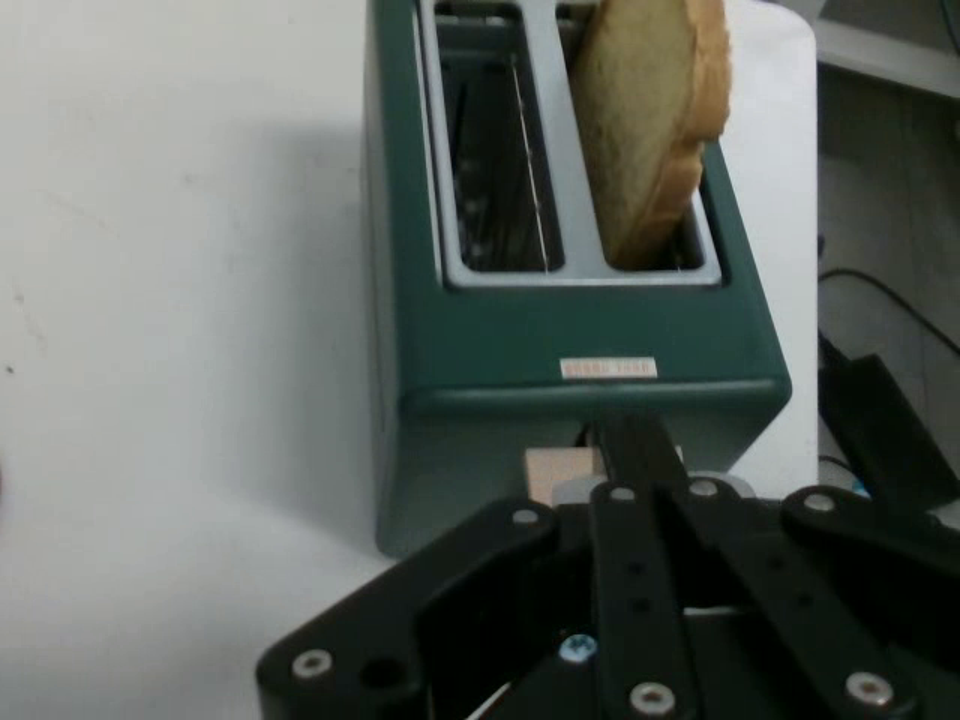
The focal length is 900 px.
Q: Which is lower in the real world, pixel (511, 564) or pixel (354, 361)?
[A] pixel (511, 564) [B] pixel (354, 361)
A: B
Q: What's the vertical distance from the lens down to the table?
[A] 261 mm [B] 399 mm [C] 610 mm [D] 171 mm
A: B
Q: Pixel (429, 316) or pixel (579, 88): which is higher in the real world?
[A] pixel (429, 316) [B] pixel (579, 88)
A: A
